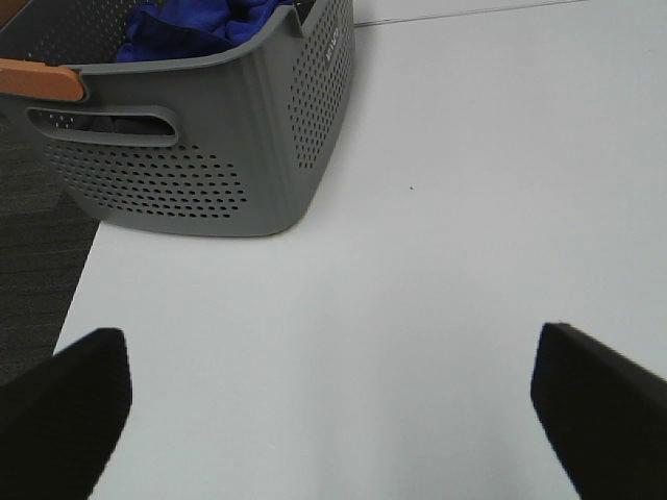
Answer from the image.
Along where the gripper points, the separation between its tips and the orange-brown handle is 0.254 metres.
To bring the tool in line with the orange-brown handle, nudge it left.
The forward distance from the fingertips along the gripper's axis to the grey perforated basket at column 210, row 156 is 0.281 metres.
Aiming the end effector at the orange-brown handle requires, in the camera image, a move up.
Laterally, the grey perforated basket lies away from the gripper tips by 0.088 metres to the left.
